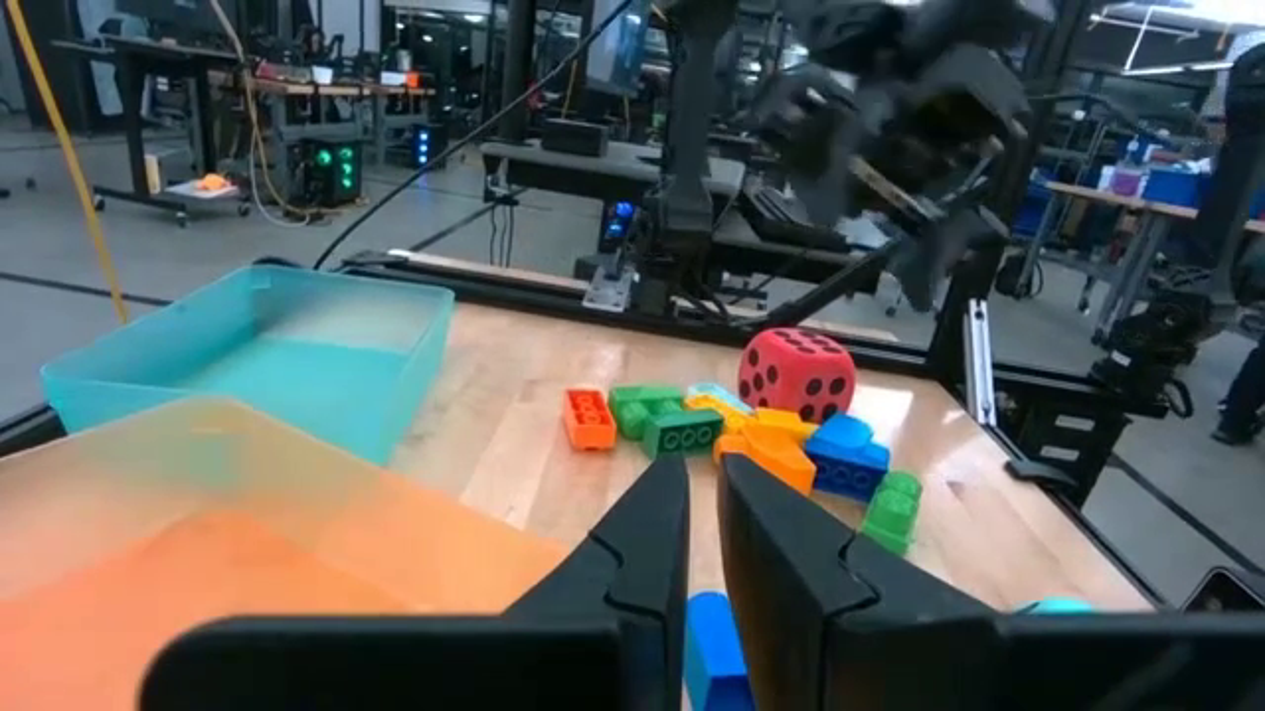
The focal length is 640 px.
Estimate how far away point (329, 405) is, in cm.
49.9
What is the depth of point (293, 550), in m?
0.35
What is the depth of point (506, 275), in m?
0.86
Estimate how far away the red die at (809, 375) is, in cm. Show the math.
Physical size ≈ 10.5 cm
Edges: (740, 358), (855, 387)
Apparent size = √((855 − 740)² + (387 − 358)²) = 119 px
Distance = focal length × physical size / apparent size = 640 × 10.5 / 119 = 56.5 cm
